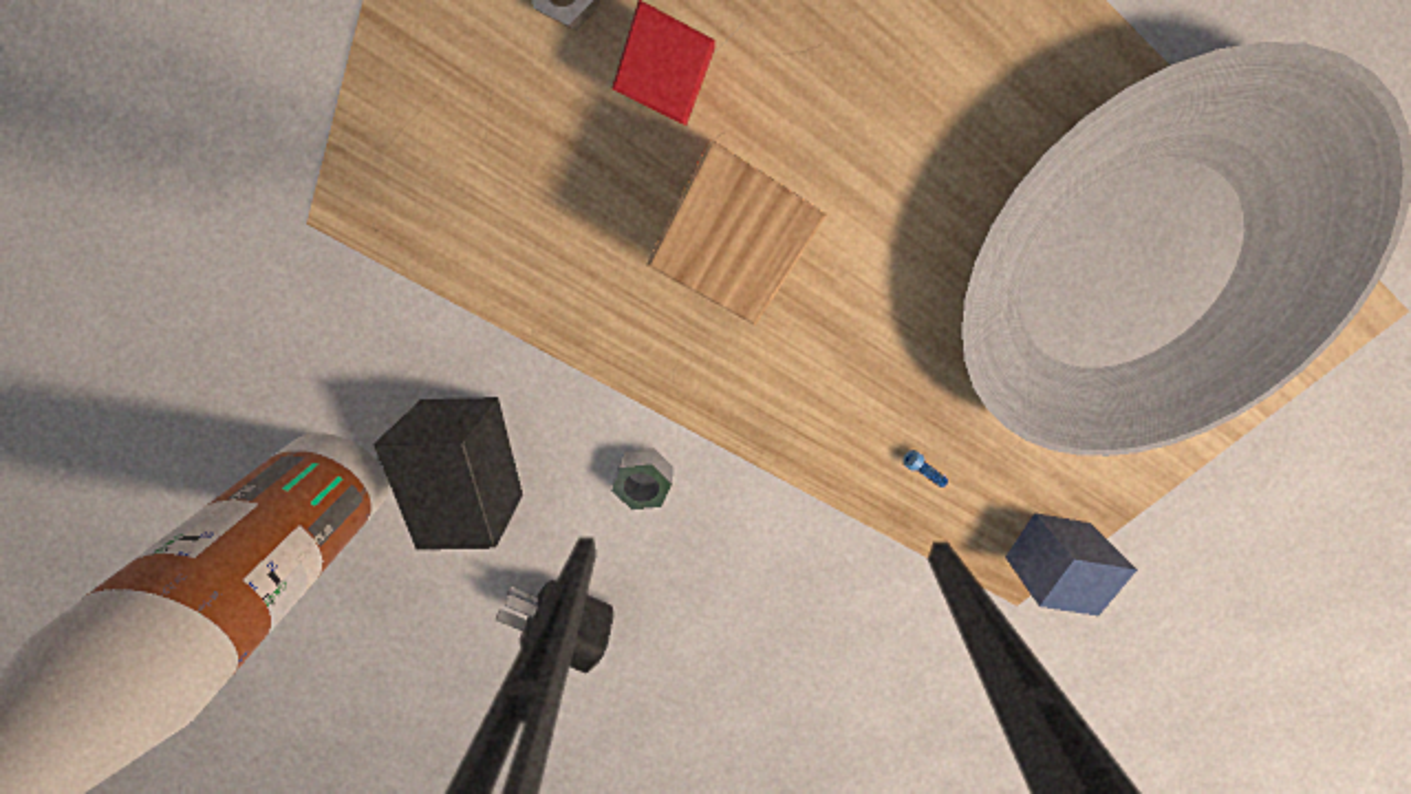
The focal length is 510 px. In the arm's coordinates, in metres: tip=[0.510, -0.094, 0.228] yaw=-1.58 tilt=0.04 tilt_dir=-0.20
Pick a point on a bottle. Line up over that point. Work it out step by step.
Bottle: at (179, 618)
Where the gripper would land: (731, 312)
Offset right in the image ~ -0.177 m
Offset up in the image ~ -0.071 m
Image right, in the arm's axes = (cos(yaw), sin(yaw)) = (cos(-1.58), sin(-1.58)) = (-0.009, -1.000)
Image up, in the arm's axes = (-sin(yaw), cos(yaw)) = (1.000, -0.009)
Move = offset right * image right + offset up * image up = -0.177 * (-0.009, -1.000) + (-0.071) * (1.000, -0.009) = (-0.069, 0.178) m
New position = tip + move = (0.510, -0.094) + (-0.069, 0.178) = (0.441, 0.084) m
Length of the move = sqrt((-0.069)**2 + 0.178**2) = 0.191 m
Lined up before the move (within 0.02 m)? 0.191 >= 0.02, so no
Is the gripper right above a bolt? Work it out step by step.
Bolt: at (924, 468)
Where the gripper would land: (731, 312)
Offset right in the image ~ 0.094 m
Offset up in the image ~ -0.075 m
Image right, in the arm's axes = (cos(yaw), sin(yaw)) = (cos(-1.58), sin(-1.58)) = (-0.009, -1.000)
Image up, in the arm's axes = (-sin(yaw), cos(yaw)) = (1.000, -0.009)
Move = offset right * image right + offset up * image up = 0.094 * (-0.009, -1.000) + (-0.075) * (1.000, -0.009) = (-0.076, -0.093) m
New position = tip + move = (0.510, -0.094) + (-0.076, -0.093) = (0.434, -0.187) m
Length of the move = sqrt((-0.076)**2 + (-0.093)**2) = 0.120 m
Lined up (within 0.02 m)? 0.120 >= 0.02, so no
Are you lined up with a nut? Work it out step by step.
Nut: at (638, 490)
Where the gripper would land: (731, 312)
Offset right in the image ~ -0.044 m
Offset up in the image ~ -0.090 m
Image right, in the arm's axes = (cos(yaw), sin(yaw)) = (cos(-1.58), sin(-1.58)) = (-0.009, -1.000)
Image up, in the arm's axes = (-sin(yaw), cos(yaw)) = (1.000, -0.009)
Move = offset right * image right + offset up * image up = -0.044 * (-0.009, -1.000) + (-0.090) * (1.000, -0.009) = (-0.090, 0.045) m
New position = tip + move = (0.510, -0.094) + (-0.090, 0.045) = (0.420, -0.049) m
Length of the move = sqrt((-0.090)**2 + 0.045**2) = 0.101 m
Lined up (within 0.02 m)? 0.101 >= 0.02, so no
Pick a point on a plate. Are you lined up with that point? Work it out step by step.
Plate: at (1187, 248)
Where the gripper would land: (731, 312)
Offset right in the image ~ 0.176 m
Offset up in the image ~ 0.028 m
Image right, in the arm's axes = (cos(yaw), sin(yaw)) = (cos(-1.58), sin(-1.58)) = (-0.009, -1.000)
Image up, in the arm's axes = (-sin(yaw), cos(yaw)) = (1.000, -0.009)
Move = offset right * image right + offset up * image up = 0.176 * (-0.009, -1.000) + 0.028 * (1.000, -0.009) = (0.026, -0.176) m
New position = tip + move = (0.510, -0.094) + (0.026, -0.176) = (0.536, -0.270) m
Length of the move = sqrt(0.026**2 + (-0.176)**2) = 0.178 m
Lined up (within 0.02 m)? 0.178 >= 0.02, so no
